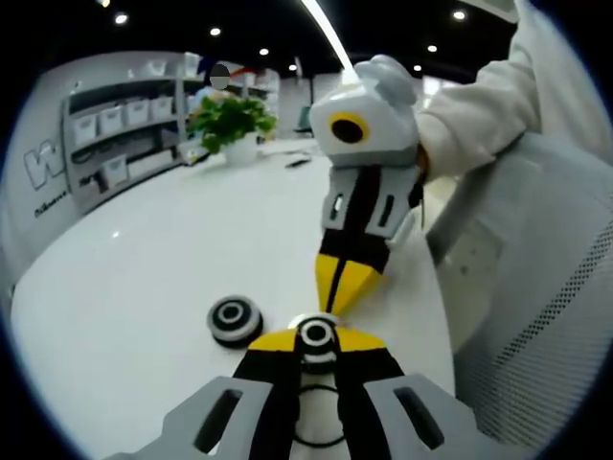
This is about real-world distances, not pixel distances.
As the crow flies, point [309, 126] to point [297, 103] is 3.13m.
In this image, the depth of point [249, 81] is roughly 2.78m.
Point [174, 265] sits 0.21m from the camera.
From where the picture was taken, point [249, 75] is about 2.71m away.
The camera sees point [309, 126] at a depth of 1.85m.
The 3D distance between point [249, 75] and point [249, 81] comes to 0.14m.
